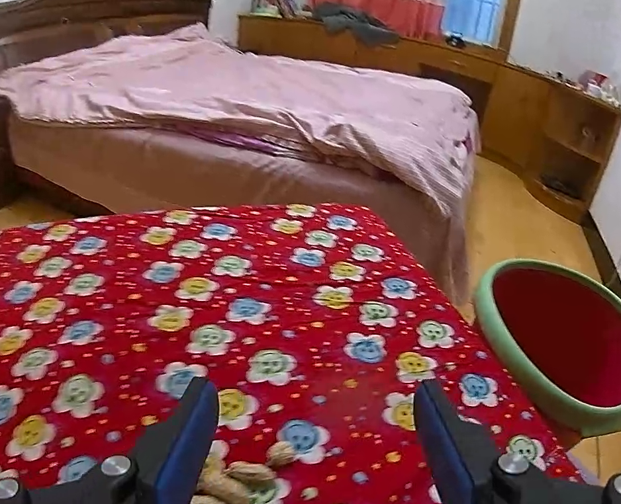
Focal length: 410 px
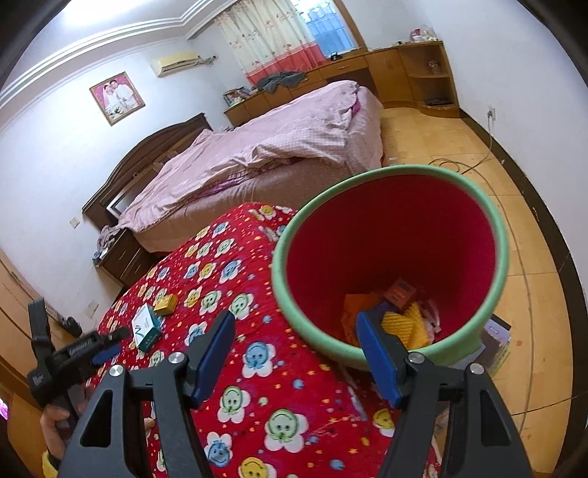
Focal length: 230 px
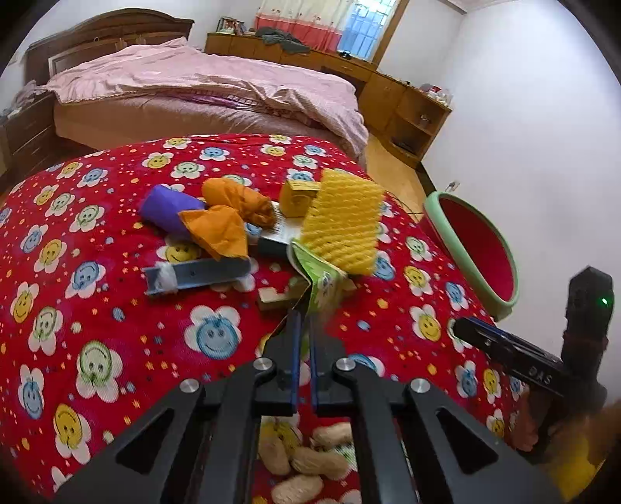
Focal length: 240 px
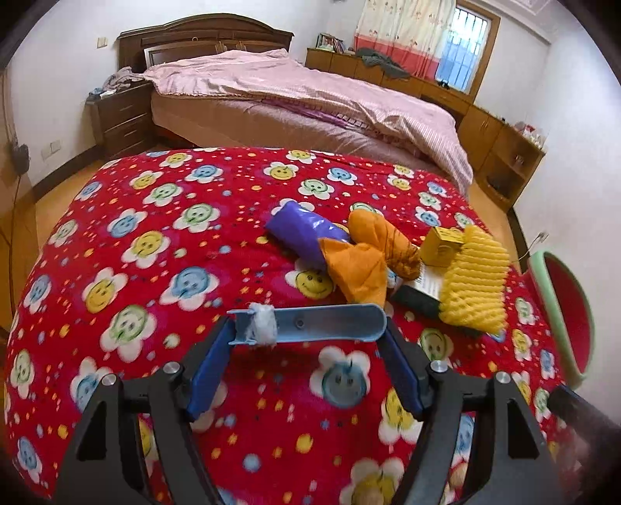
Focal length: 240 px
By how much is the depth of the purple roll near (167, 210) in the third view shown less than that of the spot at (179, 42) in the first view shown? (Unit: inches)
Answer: 86.2 inches
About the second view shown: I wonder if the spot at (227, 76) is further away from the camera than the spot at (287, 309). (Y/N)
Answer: Y
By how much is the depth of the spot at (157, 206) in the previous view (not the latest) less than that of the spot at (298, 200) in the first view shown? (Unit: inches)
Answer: 34.1 inches
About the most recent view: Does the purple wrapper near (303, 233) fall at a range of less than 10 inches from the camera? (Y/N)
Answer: Y
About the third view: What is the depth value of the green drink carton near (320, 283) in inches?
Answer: 5.3 inches
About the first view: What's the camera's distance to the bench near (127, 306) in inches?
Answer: 14.1 inches
